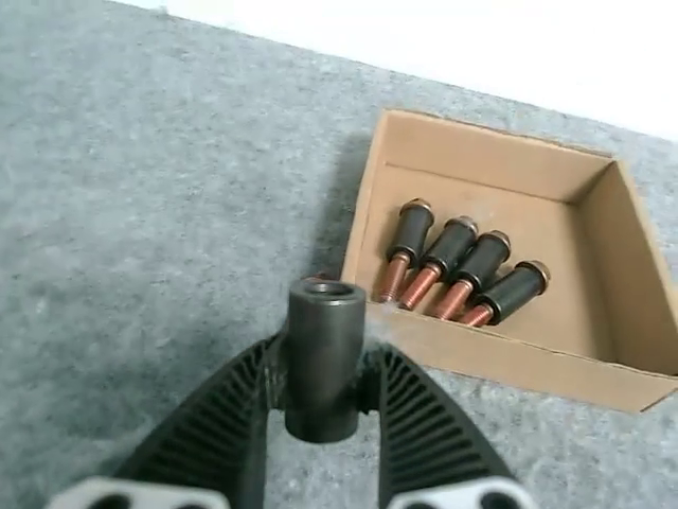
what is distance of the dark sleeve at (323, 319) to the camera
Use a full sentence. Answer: In this image, the depth of the dark sleeve at (323, 319) is roughly 101 millimetres.
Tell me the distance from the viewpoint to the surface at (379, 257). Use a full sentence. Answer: From where the picture was taken, the surface at (379, 257) is about 266 millimetres away.
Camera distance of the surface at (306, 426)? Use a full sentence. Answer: The distance from the camera to the surface at (306, 426) is 109 millimetres.
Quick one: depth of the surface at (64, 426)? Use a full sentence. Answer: The distance between the lens and the surface at (64, 426) is 181 millimetres.
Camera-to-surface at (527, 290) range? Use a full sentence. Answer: The surface at (527, 290) appears at a camera distance of 244 millimetres.
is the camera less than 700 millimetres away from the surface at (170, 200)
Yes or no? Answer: Yes.
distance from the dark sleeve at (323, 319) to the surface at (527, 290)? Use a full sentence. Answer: The 3D distance between the dark sleeve at (323, 319) and the surface at (527, 290) comes to 172 millimetres.
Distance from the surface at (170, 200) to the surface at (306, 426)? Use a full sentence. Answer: distance from the surface at (306, 426) to the surface at (170, 200) is roughly 201 millimetres
